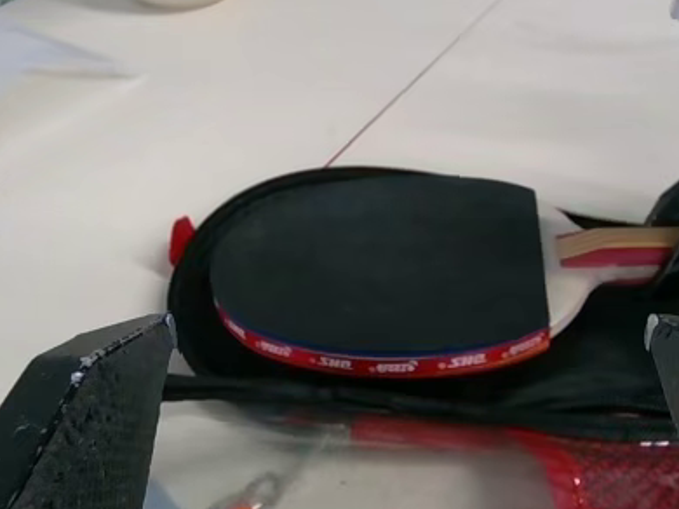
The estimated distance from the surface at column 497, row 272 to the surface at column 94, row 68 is 344 mm.
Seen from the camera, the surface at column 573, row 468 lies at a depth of 236 mm.
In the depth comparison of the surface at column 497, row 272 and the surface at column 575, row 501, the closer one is the surface at column 575, row 501.
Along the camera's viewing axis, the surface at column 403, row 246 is 313 mm out.
